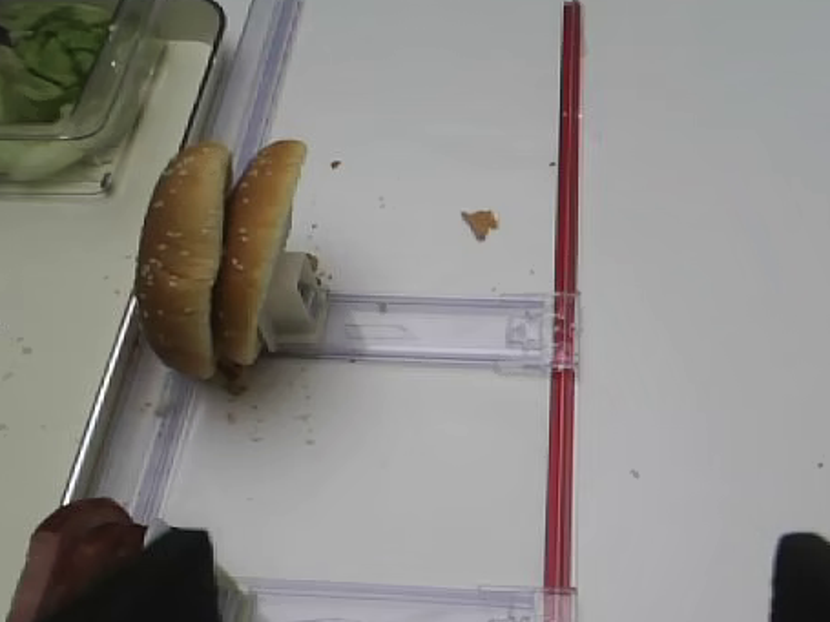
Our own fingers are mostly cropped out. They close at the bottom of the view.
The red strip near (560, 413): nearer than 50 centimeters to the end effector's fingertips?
yep

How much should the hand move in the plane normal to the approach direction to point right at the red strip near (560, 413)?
2.9 centimeters to the right and 8.7 centimeters down

